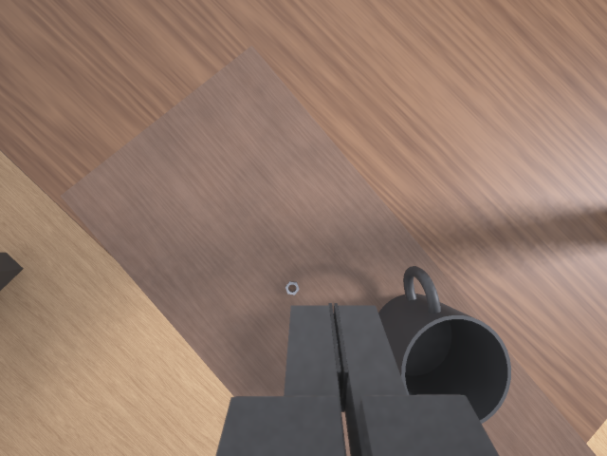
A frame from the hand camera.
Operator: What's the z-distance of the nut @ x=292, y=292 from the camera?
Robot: 30.1 cm.
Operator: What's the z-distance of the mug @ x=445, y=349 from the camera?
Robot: 30.4 cm.
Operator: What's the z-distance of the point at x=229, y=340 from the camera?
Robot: 30.3 cm.
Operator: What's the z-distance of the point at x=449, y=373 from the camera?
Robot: 28.4 cm.
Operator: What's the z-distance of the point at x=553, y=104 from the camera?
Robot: 32.0 cm.
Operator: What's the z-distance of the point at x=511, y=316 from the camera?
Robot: 31.1 cm.
